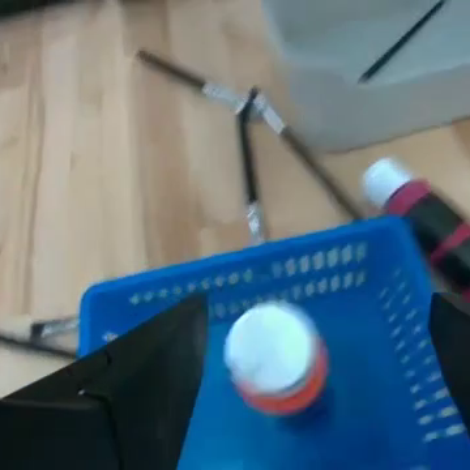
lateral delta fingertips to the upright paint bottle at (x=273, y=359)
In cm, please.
left 1.4cm
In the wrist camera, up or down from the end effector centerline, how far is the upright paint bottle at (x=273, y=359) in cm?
down 2.2cm
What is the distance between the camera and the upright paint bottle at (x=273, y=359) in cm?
12.7cm
